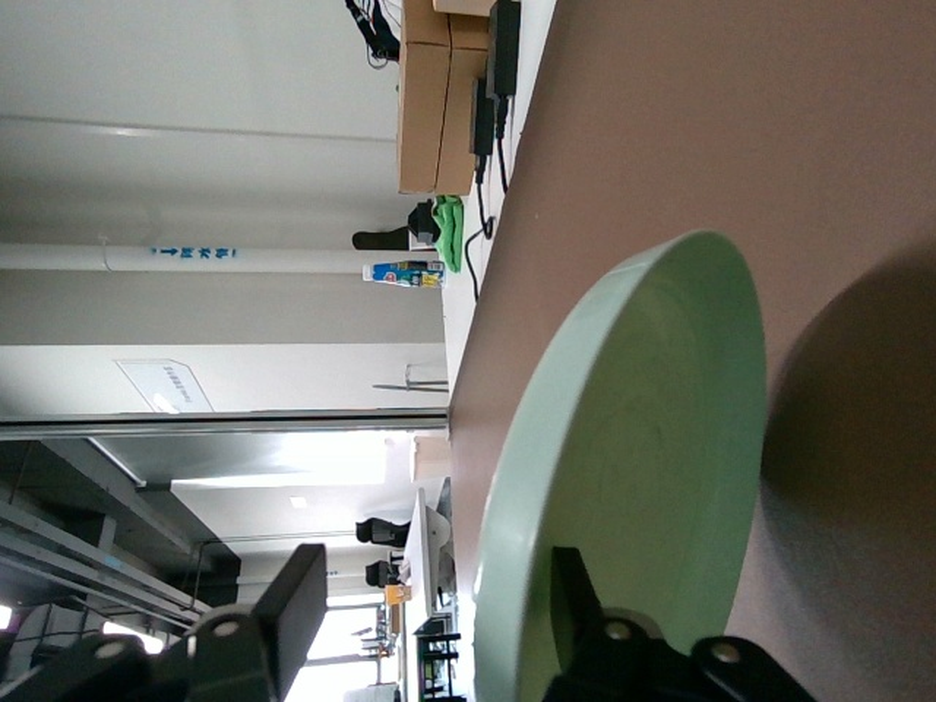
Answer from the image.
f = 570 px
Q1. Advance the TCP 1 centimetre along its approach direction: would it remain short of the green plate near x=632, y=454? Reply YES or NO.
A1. YES

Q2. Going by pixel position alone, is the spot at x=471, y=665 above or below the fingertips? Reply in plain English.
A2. In the photo, the spot at x=471, y=665 is below the fingertips.

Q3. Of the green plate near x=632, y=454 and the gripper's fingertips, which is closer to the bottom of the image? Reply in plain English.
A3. The gripper's fingertips are nearer the bottom of the image than the green plate near x=632, y=454.

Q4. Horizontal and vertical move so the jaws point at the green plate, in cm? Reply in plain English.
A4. 6.2 centimetres to the right and 2.9 centimetres up, roughly.

